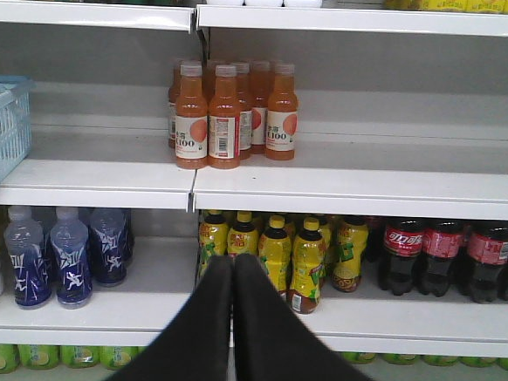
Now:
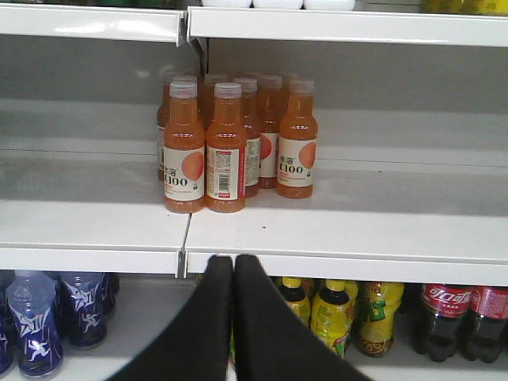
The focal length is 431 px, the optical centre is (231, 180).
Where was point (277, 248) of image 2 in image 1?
[264, 190]
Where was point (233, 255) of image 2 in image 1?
[230, 195]
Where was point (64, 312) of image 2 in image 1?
[92, 256]
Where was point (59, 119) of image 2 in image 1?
[85, 98]
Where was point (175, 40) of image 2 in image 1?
[188, 29]
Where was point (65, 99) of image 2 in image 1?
[90, 82]
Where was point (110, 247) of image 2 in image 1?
[136, 189]
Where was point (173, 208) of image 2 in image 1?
[182, 165]
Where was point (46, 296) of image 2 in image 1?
[81, 237]
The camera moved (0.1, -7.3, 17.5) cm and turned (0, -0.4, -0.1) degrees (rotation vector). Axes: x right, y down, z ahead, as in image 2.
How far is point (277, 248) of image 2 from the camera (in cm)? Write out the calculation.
In image 1: (264, 190)
Lens distortion: small
Corrected for the turn = (264, 190) rotated by (0, 0.4, 0.1) degrees = (267, 190)
Parallax in y = 190 − 248 = -58 px
Pixels from centre = 190 − 180 = 10 px
Depth = (focal length × move down − pixels from centre × move ahead) / parallax = (431 × (-7.3) − 10 × 17.5) / (-58) = (-3146.3 − 175) / (-58) = -3321.3 / (-58) = 57.3 cm
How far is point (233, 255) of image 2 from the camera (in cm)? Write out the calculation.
In image 1: (230, 195)
Lens distortion: small
Corrected for the turn = (230, 195) rotated by (0, 0.4, 0.1) degrees = (233, 195)
Parallax in y = 195 − 255 = -60 px
Pixels from centre = 195 − 180 = 15 px
Depth = (focal length × move down − pixels from centre × move ahead) / parallax = (431 × (-7.3) − 15 × 17.5) / (-60) = (-3146.3 − 262.5) / (-60) = -3408.8 / (-60) = 56.8 cm
